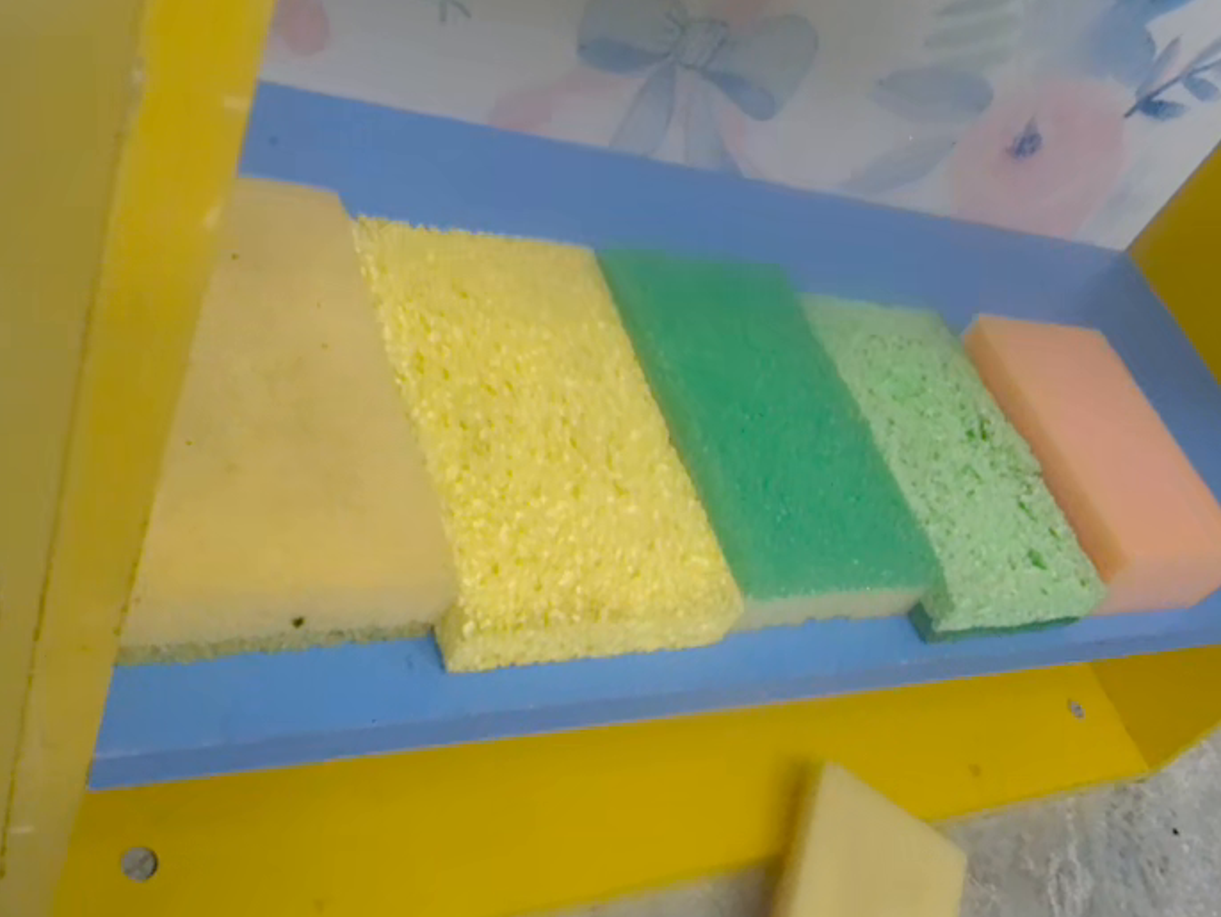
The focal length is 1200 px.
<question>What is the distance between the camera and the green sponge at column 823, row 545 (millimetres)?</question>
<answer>approximately 316 mm</answer>
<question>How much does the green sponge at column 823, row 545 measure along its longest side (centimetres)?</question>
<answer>approximately 11.4 cm</answer>
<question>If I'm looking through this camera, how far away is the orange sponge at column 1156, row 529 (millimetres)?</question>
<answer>approximately 385 mm</answer>
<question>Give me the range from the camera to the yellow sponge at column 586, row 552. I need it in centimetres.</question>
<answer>approximately 28.0 cm</answer>
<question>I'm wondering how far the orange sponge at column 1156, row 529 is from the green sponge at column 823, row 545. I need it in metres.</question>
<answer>approximately 0.135 m</answer>
